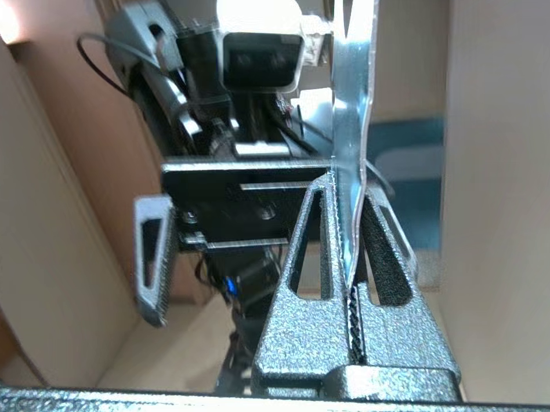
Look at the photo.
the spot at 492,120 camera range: 65.7 centimetres
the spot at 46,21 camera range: 106.6 centimetres
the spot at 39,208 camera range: 112.2 centimetres
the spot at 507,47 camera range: 57.1 centimetres
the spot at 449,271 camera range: 108.7 centimetres
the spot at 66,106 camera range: 116.2 centimetres
